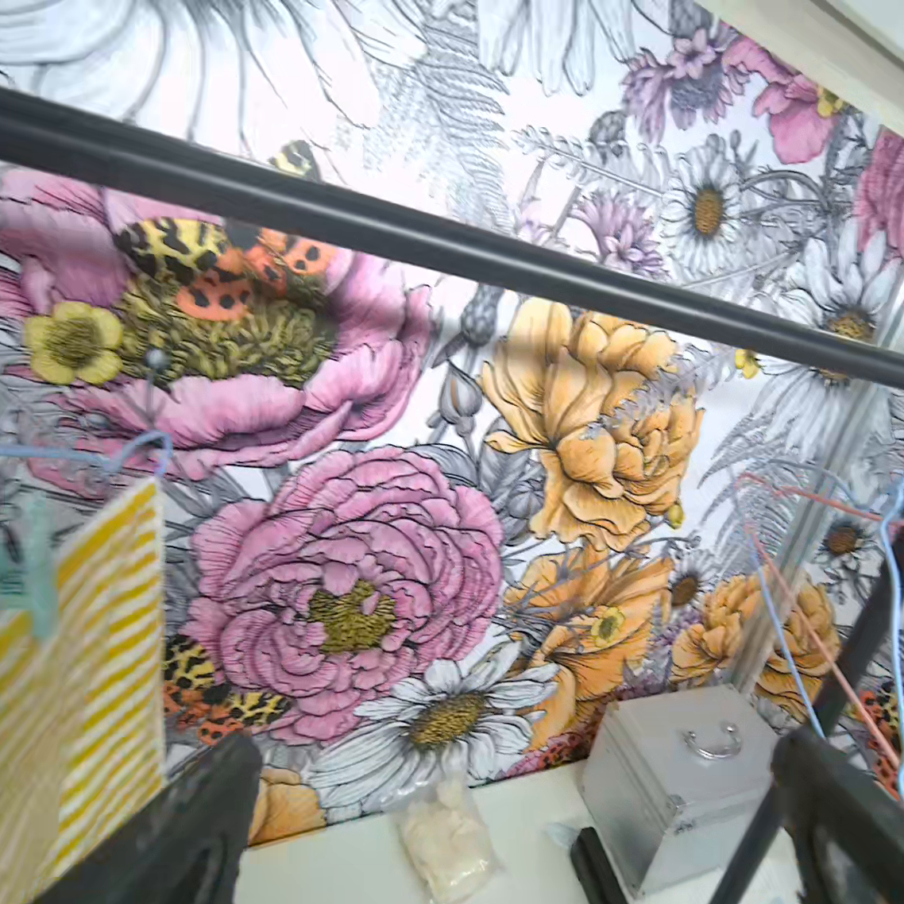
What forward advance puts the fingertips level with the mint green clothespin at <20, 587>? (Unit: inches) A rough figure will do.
Around 6 inches.
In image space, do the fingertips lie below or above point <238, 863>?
Above.
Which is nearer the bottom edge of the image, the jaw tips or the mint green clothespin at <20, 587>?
The jaw tips.
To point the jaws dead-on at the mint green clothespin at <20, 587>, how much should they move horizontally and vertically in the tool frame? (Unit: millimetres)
Left 242 millimetres; down 78 millimetres.
